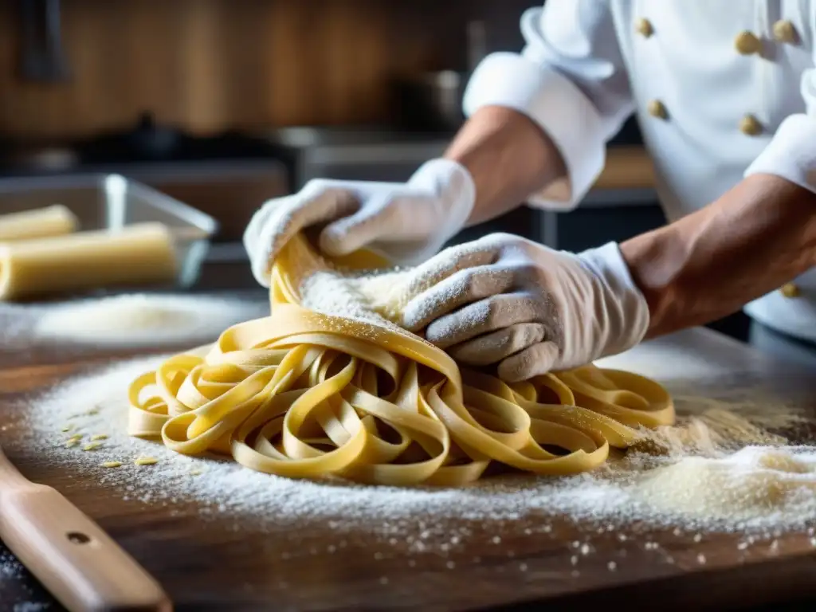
Q1. What length does the fresh pasta have? Roughly is fine.
A1. 352 mm.

Q2. Can you measure the white latex glove seen at (528, 305) to the fresh pasta seen at (377, 398)? Roughly is fine.
A2. 118 mm.

Q3. The fresh pasta is how far from the camera? Roughly is fine.
A3. 1131 mm.

Q4. I'm about to grab the white latex glove seen at (528, 305). How wide is it? Roughly is fine.
A4. 92 mm.

